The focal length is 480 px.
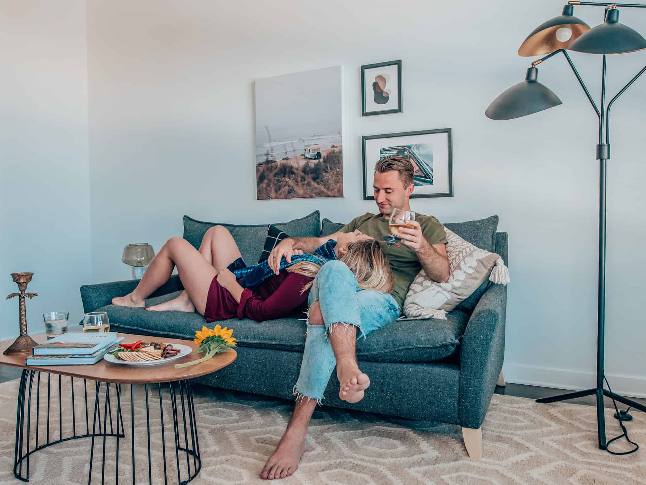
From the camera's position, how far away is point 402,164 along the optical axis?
2.26 metres

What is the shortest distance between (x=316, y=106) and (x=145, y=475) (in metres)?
2.23

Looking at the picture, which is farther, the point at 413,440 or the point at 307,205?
the point at 307,205

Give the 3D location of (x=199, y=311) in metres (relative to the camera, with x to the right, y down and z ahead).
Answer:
(-0.58, 0.33, 2.27)

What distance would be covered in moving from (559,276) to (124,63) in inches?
133

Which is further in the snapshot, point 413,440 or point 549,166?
point 549,166

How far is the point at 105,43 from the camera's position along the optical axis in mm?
3757

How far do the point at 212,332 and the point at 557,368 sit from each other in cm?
190

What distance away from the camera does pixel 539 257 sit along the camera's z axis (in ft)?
8.27

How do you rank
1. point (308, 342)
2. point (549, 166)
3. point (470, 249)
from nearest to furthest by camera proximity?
point (308, 342) < point (470, 249) < point (549, 166)

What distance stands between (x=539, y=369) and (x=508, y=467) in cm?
109

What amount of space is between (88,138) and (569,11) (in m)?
3.48

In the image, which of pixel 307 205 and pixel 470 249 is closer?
pixel 470 249

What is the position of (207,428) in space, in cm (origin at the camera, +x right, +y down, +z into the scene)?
(-46, 75, 193)

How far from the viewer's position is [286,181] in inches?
122

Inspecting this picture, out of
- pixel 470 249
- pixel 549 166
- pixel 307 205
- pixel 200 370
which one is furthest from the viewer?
pixel 307 205

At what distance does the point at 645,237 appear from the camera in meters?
2.33

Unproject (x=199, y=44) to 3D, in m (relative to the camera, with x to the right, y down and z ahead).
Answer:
(-0.88, -1.40, 3.37)

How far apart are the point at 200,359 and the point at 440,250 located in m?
1.13

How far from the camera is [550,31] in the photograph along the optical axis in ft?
6.88

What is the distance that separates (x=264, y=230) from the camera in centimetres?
280

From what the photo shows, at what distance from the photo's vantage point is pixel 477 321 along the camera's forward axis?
1.64 meters

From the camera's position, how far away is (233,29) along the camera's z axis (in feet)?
10.6
